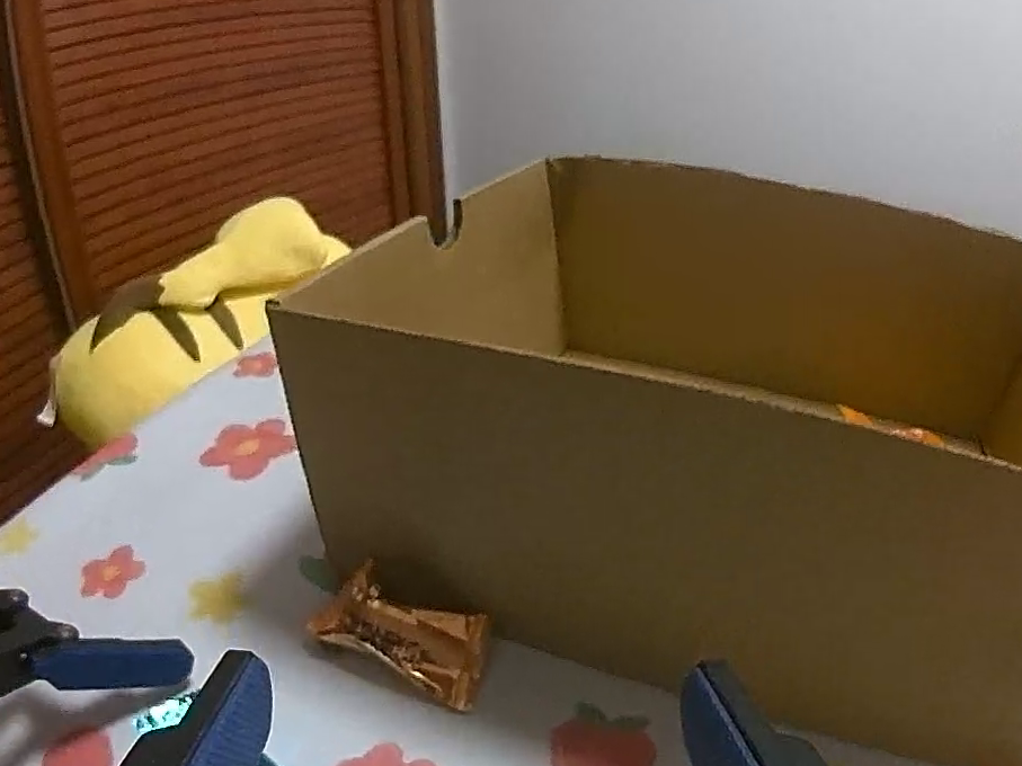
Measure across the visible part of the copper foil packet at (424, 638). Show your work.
Real size ≈ 5.8 cm
Edge pixels: (337, 594), (482, 668)
Size in pixels = √((482 − 337)² + (668 − 594)²) = 163 px
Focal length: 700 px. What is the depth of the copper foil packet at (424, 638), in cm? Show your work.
Distance = focal length × real size / size in pixels = 700 × 5.8 / 163 = 24.9 cm
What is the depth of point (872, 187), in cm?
157.1
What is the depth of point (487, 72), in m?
1.95
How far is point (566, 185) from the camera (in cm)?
36.7
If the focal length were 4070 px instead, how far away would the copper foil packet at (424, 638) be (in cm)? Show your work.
Distance = focal length × real size / size in pixels = 4070 × 5.8 / 163 = 144.8 cm
